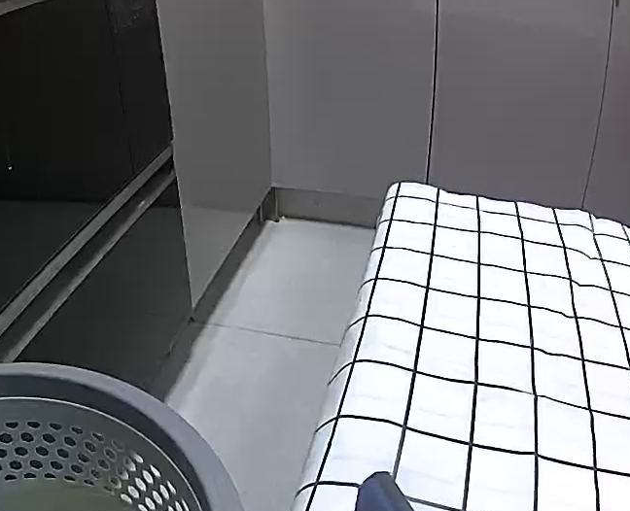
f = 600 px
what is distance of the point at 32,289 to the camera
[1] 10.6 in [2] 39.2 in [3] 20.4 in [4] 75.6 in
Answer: 3
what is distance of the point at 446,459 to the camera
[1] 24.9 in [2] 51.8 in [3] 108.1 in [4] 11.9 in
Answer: 4
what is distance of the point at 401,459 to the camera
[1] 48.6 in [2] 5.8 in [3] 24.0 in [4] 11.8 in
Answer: 4
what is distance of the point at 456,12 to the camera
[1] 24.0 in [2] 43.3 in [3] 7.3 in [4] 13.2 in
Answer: 2
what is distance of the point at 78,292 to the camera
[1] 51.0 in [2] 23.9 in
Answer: 2
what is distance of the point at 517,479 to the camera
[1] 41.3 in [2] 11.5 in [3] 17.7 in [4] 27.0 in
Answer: 2
